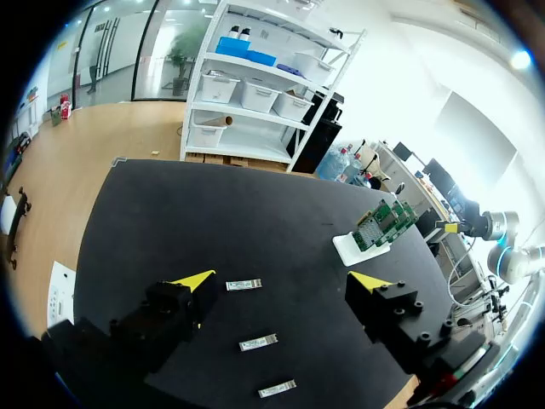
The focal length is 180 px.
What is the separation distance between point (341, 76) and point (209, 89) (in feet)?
3.65

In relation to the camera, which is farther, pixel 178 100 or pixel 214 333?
pixel 178 100

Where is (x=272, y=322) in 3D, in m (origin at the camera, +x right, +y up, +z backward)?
(-0.012, -0.174, -0.233)

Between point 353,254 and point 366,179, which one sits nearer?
point 353,254

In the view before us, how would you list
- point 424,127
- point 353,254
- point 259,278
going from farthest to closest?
point 424,127 → point 353,254 → point 259,278

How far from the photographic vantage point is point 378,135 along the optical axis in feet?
8.05

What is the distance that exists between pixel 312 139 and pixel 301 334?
1833 mm

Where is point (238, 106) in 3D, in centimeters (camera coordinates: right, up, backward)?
(-34.2, 80.7, -123.7)

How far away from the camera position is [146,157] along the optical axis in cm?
123.7

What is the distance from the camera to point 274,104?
148.1cm

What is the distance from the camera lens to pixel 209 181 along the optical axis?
1.228 feet

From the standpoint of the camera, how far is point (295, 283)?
0.979 ft

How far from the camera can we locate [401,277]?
425mm

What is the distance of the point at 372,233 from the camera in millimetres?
352

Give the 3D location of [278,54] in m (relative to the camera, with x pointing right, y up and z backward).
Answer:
(-0.029, 1.503, -1.267)

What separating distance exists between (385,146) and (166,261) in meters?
3.12

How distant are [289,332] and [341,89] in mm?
2344

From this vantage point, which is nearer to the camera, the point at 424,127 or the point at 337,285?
the point at 337,285

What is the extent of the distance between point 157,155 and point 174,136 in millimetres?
401

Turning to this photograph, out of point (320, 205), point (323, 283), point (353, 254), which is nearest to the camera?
point (323, 283)

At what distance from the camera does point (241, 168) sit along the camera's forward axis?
45.5cm

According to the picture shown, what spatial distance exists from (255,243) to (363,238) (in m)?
0.24

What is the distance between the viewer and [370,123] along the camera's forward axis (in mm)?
2255
